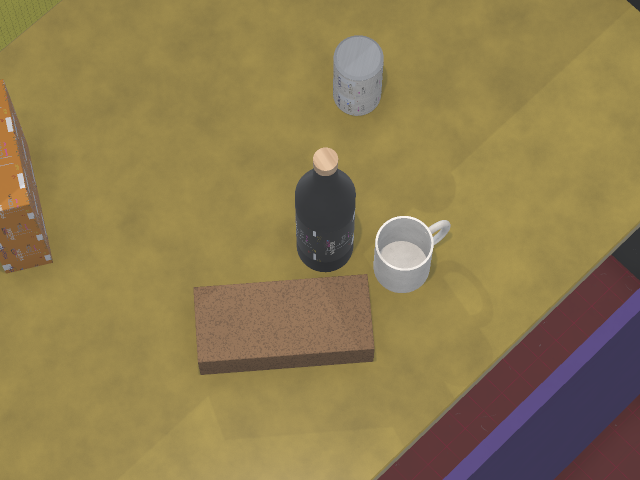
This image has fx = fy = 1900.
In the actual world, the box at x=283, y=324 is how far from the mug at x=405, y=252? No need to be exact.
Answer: 0.2 m.
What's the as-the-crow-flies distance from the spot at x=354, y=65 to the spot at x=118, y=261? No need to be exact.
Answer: 0.4 m.
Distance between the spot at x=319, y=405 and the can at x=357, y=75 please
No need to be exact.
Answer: 0.4 m.
